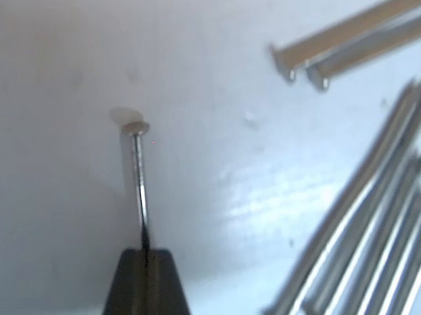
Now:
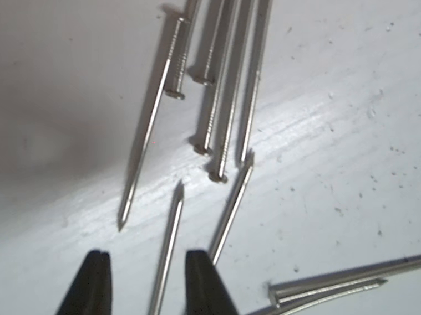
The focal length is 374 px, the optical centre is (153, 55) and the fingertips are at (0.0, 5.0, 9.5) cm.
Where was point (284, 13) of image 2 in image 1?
out of view
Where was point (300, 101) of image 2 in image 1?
out of view
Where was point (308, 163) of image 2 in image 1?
out of view
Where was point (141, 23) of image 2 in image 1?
[267, 246]
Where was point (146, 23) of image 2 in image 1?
[273, 247]
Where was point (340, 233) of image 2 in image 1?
out of view
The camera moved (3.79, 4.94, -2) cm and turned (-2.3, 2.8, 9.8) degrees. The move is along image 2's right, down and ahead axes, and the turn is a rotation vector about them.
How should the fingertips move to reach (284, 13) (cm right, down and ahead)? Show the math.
In image 1: out of view, so can't triangulate
Depth by eye ~ 13.2 cm
Right of the camera = (x - centre x) * depth / focal length = (284 - 153) * 13.2 / 374 = 4.6 cm
Down from the camera = (y - centre y) * depth / focal length = (13 - 55) * 13.2 / 374 = -1.5 cm
From the fingertips = (right, down, depth) - fingertips = (4.6, -1.5, 13.2) - (0.0, 5.0, 9.5) = (4.6, -6.5, 3.7) cm
Is that point where the fingertips would close? no
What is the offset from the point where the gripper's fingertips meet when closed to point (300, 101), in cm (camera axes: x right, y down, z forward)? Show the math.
In image 1: out of view, so can't triangulate
Depth by eye ~ 13.8 cm
Right of the camera = (x - centre x) * depth / focal length = (300 - 153) * 13.8 / 374 = 5.4 cm
Down from the camera = (y - centre y) * depth / focal length = (101 - 55) * 13.8 / 374 = 1.7 cm
From the fingertips = (right, down, depth) - fingertips = (5.4, 1.7, 13.8) - (0.0, 5.0, 9.5) = (5.4, -3.3, 4.3) cm
Is that point where the fingertips would close? no
